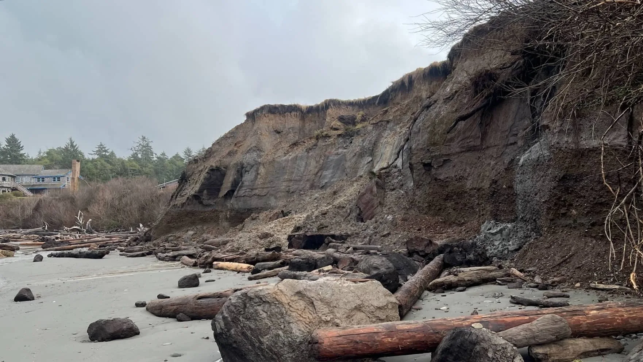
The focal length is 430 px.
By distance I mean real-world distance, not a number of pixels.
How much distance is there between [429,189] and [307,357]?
10.2m

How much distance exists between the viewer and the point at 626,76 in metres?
4.89

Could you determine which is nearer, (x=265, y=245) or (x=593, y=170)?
(x=593, y=170)

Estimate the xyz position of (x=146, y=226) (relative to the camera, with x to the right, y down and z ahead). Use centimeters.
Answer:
(-1491, 389, 3653)

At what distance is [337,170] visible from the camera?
21.6 metres

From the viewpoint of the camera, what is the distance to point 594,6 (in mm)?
3898

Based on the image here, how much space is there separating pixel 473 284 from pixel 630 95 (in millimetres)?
3191

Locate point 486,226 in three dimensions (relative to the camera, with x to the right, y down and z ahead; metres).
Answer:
(3.79, 1.05, 9.88)

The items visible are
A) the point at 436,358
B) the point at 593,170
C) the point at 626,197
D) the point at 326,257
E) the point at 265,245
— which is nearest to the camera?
the point at 436,358

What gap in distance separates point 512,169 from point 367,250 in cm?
404

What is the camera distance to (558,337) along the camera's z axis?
10.5 ft

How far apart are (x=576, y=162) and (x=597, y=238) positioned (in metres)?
1.60

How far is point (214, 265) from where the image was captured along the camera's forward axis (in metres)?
11.6

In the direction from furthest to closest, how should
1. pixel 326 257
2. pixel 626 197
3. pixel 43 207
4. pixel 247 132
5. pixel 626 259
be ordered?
pixel 43 207 → pixel 247 132 → pixel 326 257 → pixel 626 259 → pixel 626 197

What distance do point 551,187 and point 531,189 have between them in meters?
0.71

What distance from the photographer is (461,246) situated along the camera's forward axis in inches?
356

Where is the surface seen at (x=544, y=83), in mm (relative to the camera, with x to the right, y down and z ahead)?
(5014, -2189, 9672)

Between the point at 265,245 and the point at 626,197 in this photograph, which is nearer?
the point at 626,197

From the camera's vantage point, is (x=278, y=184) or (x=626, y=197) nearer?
(x=626, y=197)

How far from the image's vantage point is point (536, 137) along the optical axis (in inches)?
371

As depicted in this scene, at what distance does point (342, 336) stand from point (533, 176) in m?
7.21

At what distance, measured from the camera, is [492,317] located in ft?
11.5

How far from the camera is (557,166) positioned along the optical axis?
26.6 feet
